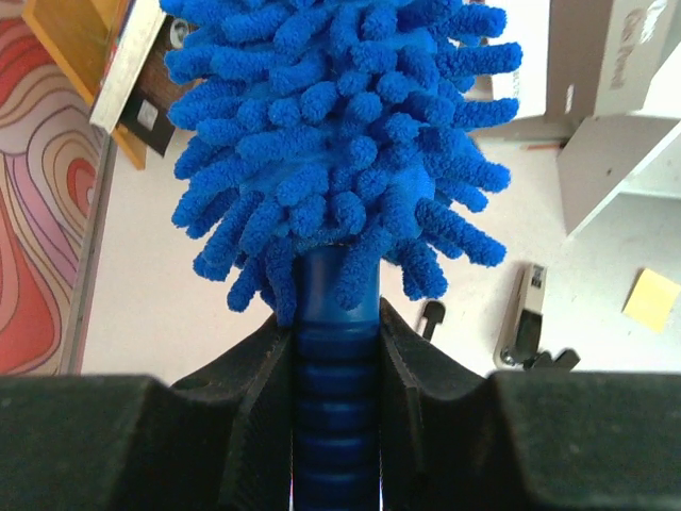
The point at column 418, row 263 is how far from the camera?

I'd estimate 106 millimetres.

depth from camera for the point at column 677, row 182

520 millimetres or so.

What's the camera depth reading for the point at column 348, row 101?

Somewhere near 103 millimetres.

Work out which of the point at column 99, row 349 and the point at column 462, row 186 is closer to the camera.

Going with the point at column 462, row 186.

